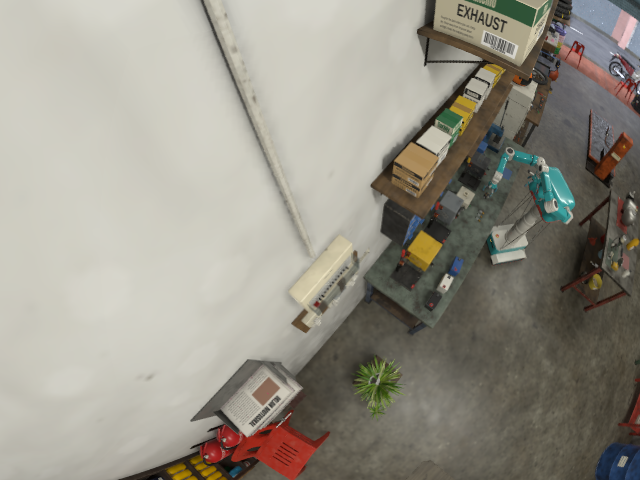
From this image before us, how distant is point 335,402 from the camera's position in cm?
241.8

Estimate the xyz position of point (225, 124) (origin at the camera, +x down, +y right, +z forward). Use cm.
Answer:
(-19.7, -16.1, 43.3)

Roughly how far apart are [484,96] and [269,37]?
1.407m

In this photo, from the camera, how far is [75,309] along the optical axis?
355 millimetres

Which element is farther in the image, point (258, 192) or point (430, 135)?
point (430, 135)

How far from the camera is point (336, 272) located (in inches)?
46.37

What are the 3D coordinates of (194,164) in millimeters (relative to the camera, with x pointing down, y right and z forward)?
(-128, -213, 431)

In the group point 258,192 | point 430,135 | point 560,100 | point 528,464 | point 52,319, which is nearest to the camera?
point 52,319

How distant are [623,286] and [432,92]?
9.392ft

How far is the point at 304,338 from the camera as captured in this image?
6.042ft

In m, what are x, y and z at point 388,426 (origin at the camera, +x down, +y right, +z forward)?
(1.804, 0.662, 2.240)

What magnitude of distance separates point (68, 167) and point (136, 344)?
0.461 m

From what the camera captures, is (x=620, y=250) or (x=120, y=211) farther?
(x=620, y=250)

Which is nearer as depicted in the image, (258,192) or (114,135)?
(114,135)

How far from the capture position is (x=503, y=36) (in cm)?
52.0

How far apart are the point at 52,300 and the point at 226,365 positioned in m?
0.850

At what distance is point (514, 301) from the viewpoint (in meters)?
2.554

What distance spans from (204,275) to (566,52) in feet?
35.470

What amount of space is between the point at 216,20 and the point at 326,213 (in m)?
0.732

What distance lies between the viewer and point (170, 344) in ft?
2.140

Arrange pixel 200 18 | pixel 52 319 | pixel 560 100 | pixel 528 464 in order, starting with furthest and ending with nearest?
1. pixel 560 100
2. pixel 528 464
3. pixel 52 319
4. pixel 200 18

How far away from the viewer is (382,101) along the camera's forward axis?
800mm

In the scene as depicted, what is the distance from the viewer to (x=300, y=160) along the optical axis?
2.187 feet
